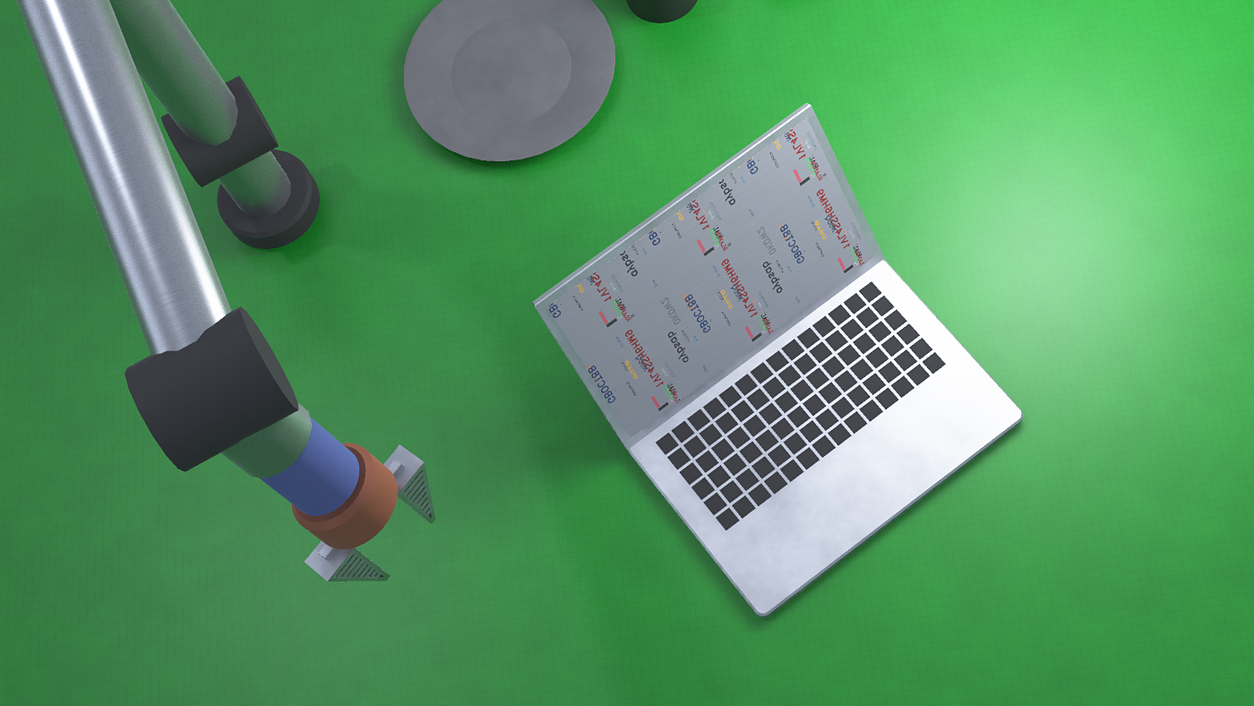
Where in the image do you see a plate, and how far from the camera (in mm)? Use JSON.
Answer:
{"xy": [508, 74], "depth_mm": 1897}

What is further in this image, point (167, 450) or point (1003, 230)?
point (1003, 230)

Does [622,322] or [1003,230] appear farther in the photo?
[1003,230]

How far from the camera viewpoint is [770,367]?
173.0 centimetres

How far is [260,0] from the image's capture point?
1.979m

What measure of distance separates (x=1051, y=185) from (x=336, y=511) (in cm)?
85.2

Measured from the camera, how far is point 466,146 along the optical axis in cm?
186.1

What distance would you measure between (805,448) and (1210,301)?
0.410 metres

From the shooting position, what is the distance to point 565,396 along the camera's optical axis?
5.775 ft

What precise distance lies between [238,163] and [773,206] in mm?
512

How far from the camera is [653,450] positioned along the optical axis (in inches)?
67.52

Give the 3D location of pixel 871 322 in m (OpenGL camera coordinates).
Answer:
(0.236, 0.029, -1.732)

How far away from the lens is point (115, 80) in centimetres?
120.2

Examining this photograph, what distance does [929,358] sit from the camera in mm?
1711

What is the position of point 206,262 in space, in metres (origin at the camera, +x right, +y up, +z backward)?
(-0.276, 0.059, -1.184)

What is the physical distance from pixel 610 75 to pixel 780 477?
47.1cm

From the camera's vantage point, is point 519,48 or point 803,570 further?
point 519,48

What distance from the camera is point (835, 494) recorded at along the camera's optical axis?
1.676 metres
